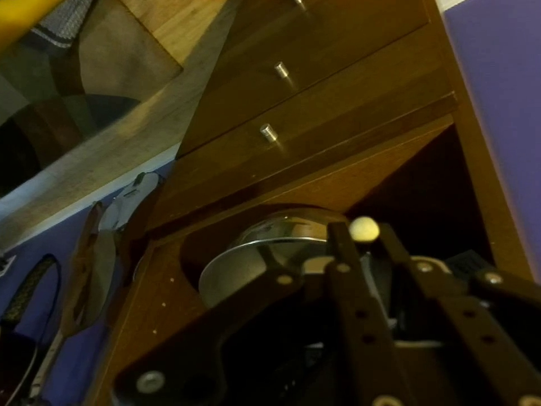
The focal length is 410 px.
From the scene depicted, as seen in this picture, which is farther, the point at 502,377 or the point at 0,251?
the point at 0,251

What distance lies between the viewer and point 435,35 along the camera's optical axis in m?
0.38

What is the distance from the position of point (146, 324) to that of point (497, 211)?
0.34m

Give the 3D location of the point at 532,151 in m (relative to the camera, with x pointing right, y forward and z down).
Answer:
(0.444, 0.685, -0.086)

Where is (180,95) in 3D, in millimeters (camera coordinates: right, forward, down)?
(-354, 1639, -423)

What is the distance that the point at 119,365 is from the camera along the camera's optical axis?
0.39m

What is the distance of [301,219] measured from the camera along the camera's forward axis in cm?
35.4

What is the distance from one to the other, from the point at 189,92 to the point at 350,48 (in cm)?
125.7

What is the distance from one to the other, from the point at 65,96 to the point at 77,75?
12.4 centimetres

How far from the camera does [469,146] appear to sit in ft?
0.93

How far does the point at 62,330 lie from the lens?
43.97 inches

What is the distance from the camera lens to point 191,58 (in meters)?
1.53

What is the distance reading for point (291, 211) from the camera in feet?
1.25

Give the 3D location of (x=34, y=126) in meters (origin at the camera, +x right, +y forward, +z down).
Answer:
(-0.980, 1.763, -0.318)

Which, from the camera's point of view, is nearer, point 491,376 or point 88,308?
point 491,376

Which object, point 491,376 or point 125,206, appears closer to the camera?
point 491,376

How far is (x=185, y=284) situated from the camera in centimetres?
48.8

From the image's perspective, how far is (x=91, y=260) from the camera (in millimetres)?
1252

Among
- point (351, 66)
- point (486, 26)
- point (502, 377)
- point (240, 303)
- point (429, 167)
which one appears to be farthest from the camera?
point (486, 26)

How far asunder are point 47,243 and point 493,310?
225.3 cm

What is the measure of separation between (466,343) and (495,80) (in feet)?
3.04

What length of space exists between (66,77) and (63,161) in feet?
1.58

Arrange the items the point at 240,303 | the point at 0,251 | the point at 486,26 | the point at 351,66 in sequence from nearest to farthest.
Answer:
1. the point at 240,303
2. the point at 351,66
3. the point at 486,26
4. the point at 0,251
